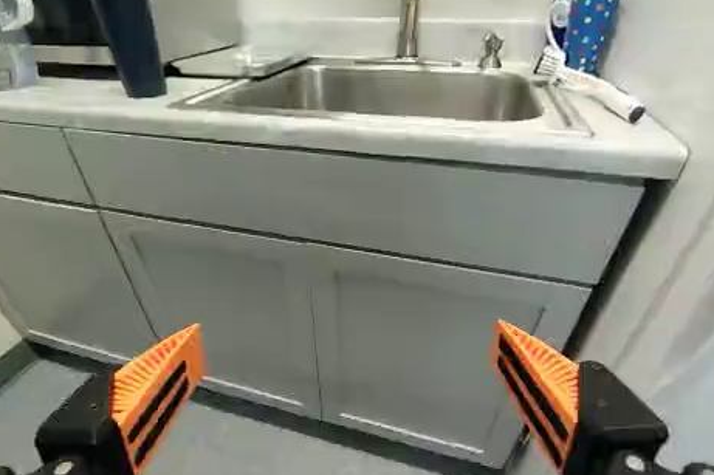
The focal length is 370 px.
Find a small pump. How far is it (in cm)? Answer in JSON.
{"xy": [491, 51], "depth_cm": 83.5}
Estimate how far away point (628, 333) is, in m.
0.482
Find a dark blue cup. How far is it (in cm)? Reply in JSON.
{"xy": [129, 37], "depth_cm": 60.7}
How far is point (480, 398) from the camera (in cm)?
74.7
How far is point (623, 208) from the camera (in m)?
0.461
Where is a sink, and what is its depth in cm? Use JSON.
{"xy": [377, 95], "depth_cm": 91.7}
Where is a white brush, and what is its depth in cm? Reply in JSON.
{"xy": [606, 95], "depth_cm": 55.6}
